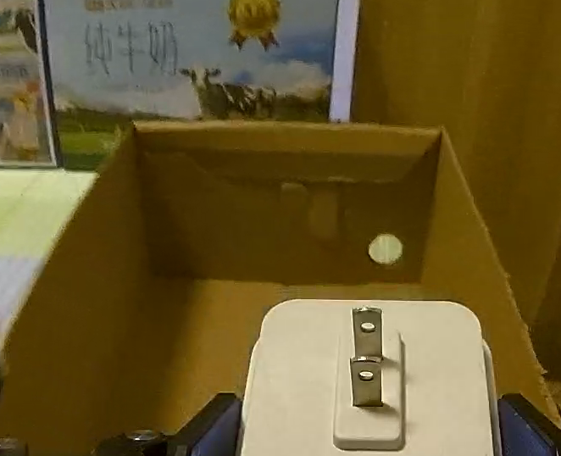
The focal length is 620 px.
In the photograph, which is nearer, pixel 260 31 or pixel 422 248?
pixel 422 248

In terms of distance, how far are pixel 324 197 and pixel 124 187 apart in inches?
5.33

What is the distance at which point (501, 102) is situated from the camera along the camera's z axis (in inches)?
27.93

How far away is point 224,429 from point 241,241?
34.2cm

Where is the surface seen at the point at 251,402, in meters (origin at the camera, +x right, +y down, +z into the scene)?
(-0.007, 0.036, 0.129)

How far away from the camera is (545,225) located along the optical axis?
80.2 centimetres

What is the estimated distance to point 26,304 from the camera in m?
0.26

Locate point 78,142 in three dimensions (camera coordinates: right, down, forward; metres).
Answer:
(-0.205, -0.086, 0.616)

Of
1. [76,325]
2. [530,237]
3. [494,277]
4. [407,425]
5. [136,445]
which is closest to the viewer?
[136,445]

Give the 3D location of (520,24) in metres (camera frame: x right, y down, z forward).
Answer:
(0.266, -0.234, 0.657)

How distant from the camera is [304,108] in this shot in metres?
0.57

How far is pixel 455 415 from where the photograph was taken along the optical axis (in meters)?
0.12

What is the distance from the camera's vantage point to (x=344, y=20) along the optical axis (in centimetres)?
67.5

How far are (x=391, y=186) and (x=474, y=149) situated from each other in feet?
1.19

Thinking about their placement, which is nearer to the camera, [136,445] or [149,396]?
[136,445]

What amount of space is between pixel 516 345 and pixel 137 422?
0.763 feet

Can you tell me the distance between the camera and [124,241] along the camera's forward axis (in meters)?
0.41

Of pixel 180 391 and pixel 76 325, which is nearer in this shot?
pixel 76 325

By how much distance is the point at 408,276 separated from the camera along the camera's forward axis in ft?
1.55

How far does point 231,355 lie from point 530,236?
1.798 ft

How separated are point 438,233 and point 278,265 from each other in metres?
0.12

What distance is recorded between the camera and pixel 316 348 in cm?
13.7

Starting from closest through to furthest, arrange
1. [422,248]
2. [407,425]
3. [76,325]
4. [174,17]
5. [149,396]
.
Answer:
[407,425] < [76,325] < [149,396] < [422,248] < [174,17]
